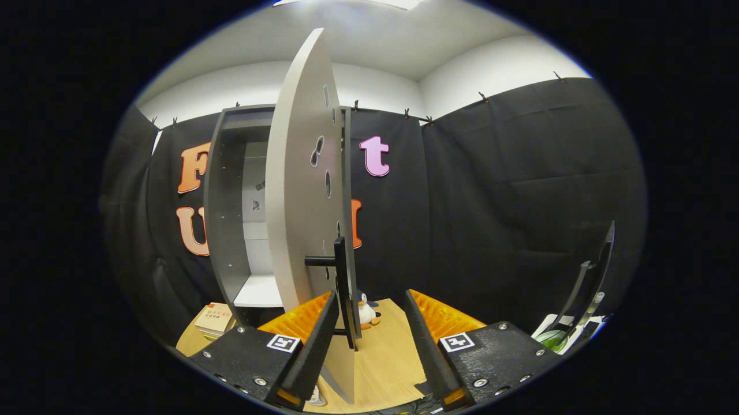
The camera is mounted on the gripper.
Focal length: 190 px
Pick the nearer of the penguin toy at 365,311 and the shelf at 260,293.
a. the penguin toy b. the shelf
b
